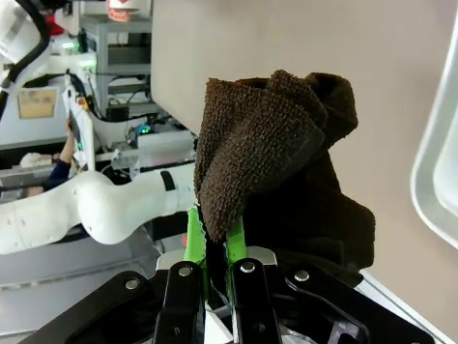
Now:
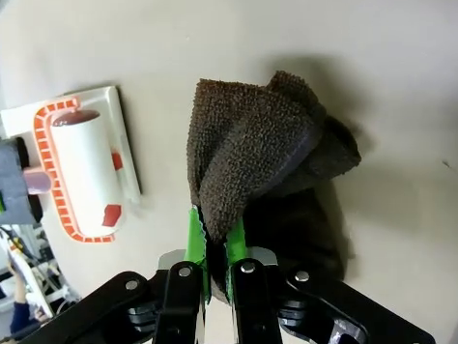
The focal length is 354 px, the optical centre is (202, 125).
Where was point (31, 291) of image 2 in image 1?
[81, 149]
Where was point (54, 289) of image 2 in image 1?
[104, 151]
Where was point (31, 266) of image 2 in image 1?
[93, 123]
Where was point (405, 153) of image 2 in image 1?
out of view
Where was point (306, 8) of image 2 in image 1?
out of view
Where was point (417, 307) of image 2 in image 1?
[435, 21]
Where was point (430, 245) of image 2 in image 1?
out of view
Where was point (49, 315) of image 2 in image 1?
[91, 173]
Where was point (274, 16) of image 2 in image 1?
out of view
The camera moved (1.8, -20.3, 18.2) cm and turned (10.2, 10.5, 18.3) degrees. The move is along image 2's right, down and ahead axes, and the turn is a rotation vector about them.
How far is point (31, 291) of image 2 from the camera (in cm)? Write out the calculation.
Match in image 1: (81, 149)
Lens distortion: too large to triangulate
Depth ≈ 203.2 cm
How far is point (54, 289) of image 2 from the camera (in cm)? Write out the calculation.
Match in image 1: (104, 151)
Lens distortion: too large to triangulate
Depth ≈ 199.0 cm
